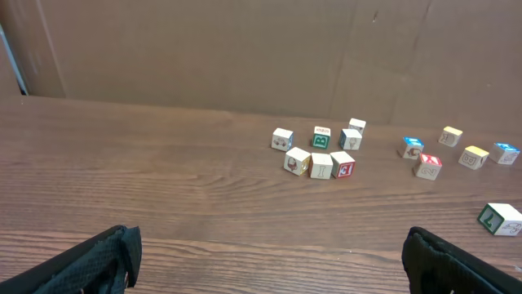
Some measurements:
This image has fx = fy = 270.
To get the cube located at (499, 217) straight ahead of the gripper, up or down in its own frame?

down

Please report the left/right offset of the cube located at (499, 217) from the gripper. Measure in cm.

30.3 to the right

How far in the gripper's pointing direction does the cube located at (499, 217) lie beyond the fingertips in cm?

19.1

